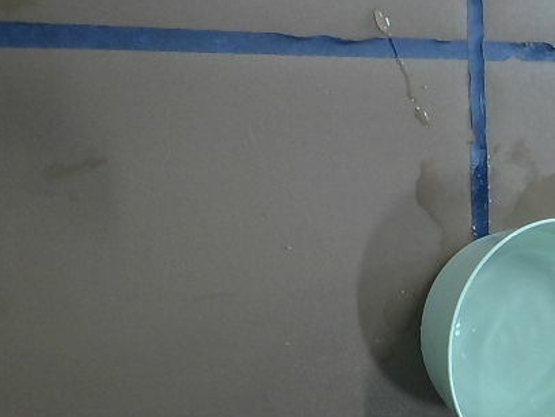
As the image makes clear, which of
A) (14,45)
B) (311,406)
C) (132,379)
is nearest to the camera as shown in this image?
(14,45)

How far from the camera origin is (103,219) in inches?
10.61

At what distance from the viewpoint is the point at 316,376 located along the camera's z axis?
30.1 cm

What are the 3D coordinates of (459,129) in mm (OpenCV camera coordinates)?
(93, -40, 316)

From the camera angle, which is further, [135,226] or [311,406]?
[311,406]

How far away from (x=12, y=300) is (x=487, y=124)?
23.7 cm

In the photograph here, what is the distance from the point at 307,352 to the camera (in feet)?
0.980

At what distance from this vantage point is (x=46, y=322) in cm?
26.5

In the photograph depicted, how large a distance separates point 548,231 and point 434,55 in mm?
103

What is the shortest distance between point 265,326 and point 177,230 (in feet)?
0.198

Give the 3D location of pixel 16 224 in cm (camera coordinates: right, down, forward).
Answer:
(-10.4, 0.6, 26.0)

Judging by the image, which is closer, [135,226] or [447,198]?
[135,226]

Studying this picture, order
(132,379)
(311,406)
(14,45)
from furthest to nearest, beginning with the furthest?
(311,406)
(132,379)
(14,45)

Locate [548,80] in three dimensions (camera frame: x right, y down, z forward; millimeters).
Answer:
(146, -69, 330)

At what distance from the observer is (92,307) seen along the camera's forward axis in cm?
27.0

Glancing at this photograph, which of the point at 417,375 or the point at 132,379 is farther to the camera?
the point at 417,375

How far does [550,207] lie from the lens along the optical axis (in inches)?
13.19

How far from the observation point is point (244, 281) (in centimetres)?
28.8

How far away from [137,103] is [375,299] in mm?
144

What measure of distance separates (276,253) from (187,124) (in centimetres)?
7.0

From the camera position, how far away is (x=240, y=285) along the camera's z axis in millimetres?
288

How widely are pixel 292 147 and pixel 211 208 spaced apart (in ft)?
0.154

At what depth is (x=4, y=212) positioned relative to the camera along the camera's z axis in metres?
0.258
